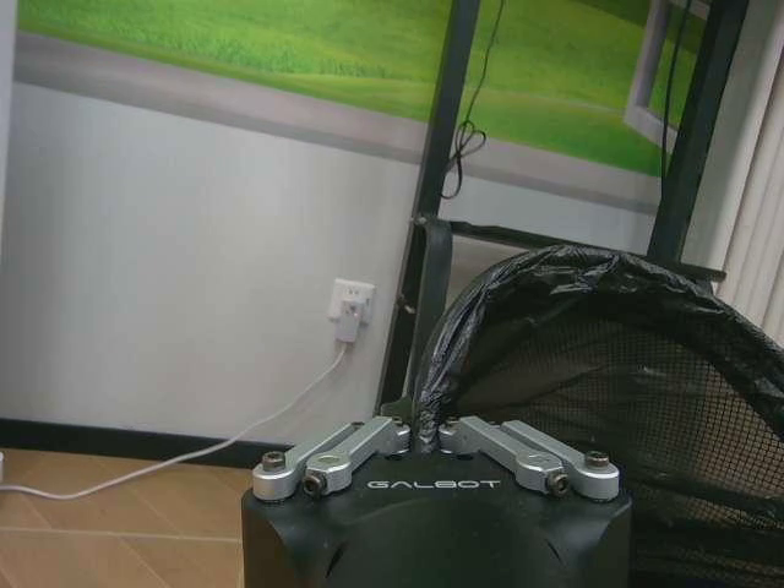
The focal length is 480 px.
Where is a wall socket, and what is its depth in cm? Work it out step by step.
Position in the image: (347, 290)
Endpoints: (331, 298), (371, 303)
Apparent size = sqrt((371 - 331)^2 + (303 - 298)^2) = 40 px
Real size ≈ 8.3 cm
Depth = focal length * real size / apparent size = 480 * 8.3 / 40 = 99.6 cm
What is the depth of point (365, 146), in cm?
95.1
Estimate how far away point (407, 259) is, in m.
0.87
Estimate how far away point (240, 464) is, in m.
1.02
